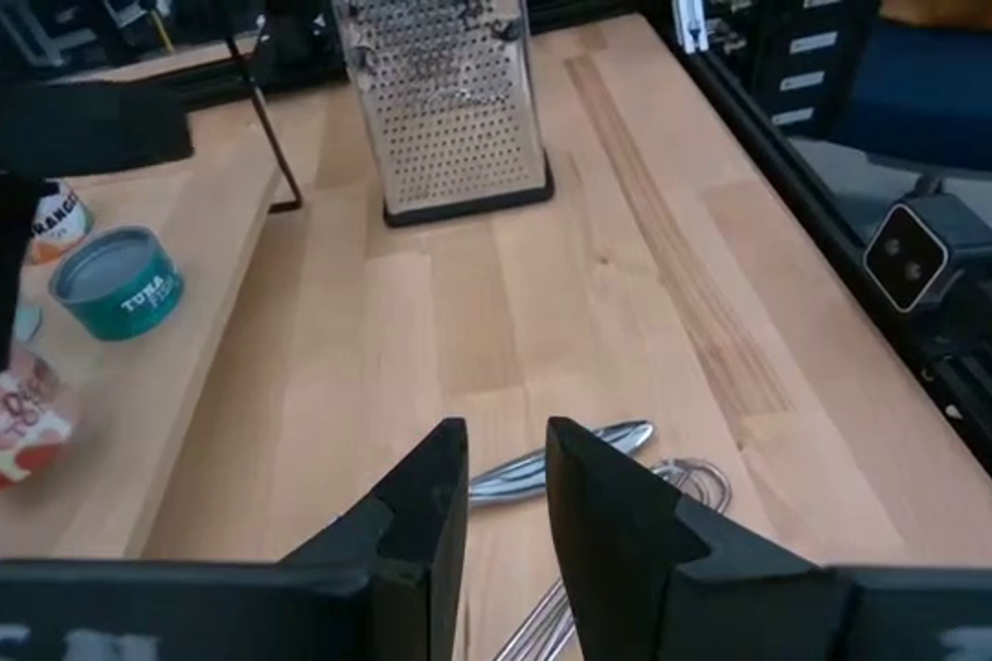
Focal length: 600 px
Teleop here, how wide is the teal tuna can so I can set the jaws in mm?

around 58 millimeters

